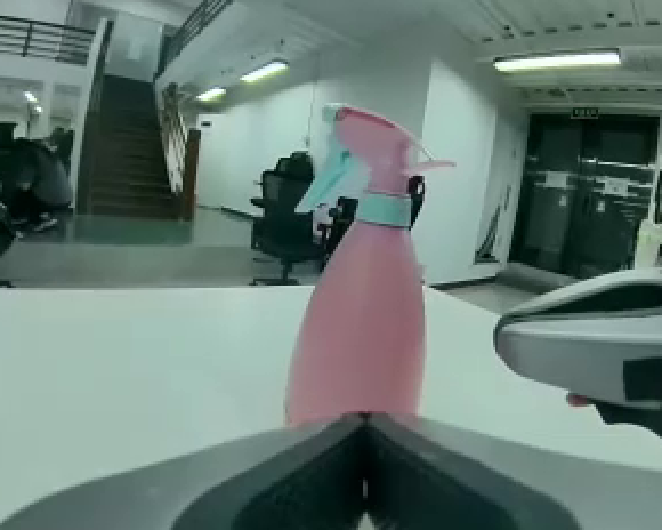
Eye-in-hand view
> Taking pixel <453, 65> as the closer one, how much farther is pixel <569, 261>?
3.5 feet
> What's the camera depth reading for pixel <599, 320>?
0.4 feet
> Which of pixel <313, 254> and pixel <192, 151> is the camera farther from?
Pixel <192, 151>
